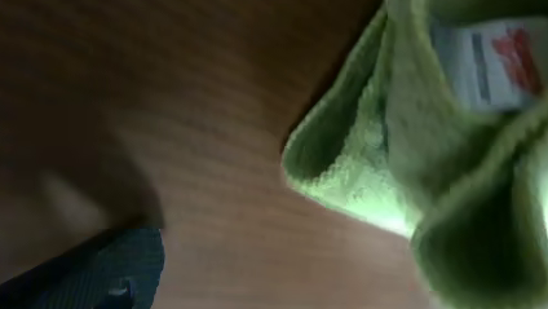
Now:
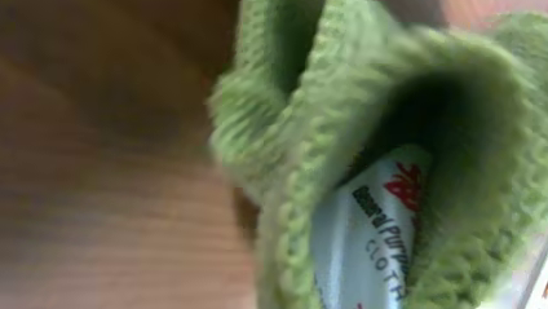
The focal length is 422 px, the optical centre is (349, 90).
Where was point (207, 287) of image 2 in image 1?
hidden
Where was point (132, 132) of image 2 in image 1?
out of view
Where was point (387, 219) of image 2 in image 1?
moved
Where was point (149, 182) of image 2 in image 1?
out of view
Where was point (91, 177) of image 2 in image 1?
out of view
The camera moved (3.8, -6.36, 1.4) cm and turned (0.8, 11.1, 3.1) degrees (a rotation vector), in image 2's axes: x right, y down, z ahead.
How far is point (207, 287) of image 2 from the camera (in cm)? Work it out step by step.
In image 1: hidden, so can't triangulate
Depth ≈ 13.2 cm
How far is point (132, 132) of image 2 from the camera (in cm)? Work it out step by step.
In image 1: out of view, so can't triangulate
Depth ≈ 9.5 cm
